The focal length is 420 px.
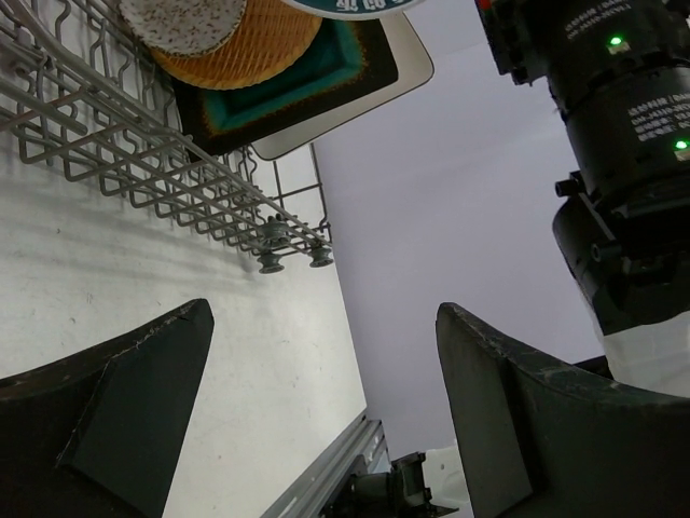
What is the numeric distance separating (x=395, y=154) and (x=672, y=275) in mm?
774

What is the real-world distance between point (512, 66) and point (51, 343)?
12.33 inches

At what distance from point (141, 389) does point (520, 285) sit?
858mm

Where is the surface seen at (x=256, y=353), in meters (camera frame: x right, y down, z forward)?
(-0.089, 0.099, 0.465)

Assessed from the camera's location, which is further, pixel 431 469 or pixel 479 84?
pixel 479 84

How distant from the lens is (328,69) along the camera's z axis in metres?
0.38

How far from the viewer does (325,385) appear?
65.1 centimetres

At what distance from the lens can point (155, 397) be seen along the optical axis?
0.11 m

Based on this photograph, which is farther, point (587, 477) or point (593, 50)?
point (593, 50)

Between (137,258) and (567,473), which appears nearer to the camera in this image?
(567,473)

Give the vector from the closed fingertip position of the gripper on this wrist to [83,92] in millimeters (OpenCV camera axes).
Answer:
(-108, -93, 38)

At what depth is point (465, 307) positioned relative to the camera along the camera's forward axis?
2.866ft

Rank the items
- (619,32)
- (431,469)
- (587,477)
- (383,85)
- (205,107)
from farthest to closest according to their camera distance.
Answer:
(431,469)
(205,107)
(383,85)
(619,32)
(587,477)

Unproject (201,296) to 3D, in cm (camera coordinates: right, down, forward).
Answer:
(-12.5, 3.1, 39.0)

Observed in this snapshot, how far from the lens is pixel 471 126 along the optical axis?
2.973 feet

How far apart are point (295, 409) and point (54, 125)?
0.40 meters

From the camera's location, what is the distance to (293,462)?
0.48 meters

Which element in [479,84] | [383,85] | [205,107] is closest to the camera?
[383,85]

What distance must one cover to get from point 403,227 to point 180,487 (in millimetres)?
709

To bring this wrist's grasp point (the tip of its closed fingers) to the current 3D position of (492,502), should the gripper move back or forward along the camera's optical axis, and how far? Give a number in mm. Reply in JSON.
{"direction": "back", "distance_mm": 54}

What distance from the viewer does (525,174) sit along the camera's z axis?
0.87 meters

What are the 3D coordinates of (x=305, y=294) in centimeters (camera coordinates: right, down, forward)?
(-4.9, 4.9, 66.9)

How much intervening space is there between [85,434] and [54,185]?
9.45 inches

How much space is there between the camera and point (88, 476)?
0.08m

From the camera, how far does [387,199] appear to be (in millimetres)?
935

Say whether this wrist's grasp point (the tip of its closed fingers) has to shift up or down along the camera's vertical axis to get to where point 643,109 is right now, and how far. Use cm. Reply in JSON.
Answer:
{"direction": "up", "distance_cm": 8.4}

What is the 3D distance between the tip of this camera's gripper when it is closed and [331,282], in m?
0.68
